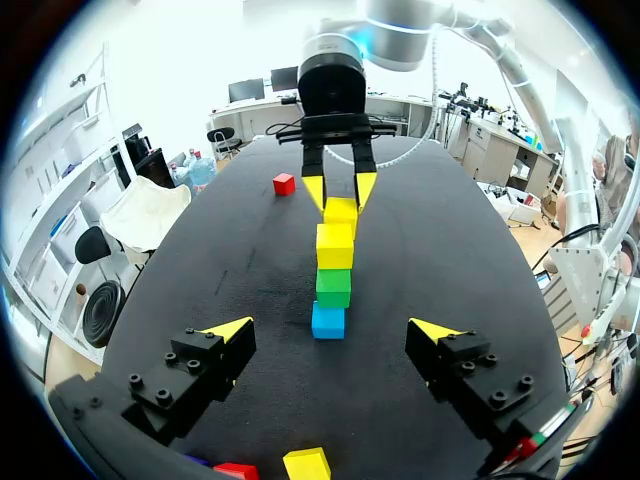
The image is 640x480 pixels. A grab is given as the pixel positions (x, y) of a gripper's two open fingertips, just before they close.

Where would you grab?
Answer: [[269, 191], [300, 185]]

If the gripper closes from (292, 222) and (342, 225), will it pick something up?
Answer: No

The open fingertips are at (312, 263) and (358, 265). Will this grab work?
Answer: Yes

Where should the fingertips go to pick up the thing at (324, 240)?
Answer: [[306, 260], [364, 269]]

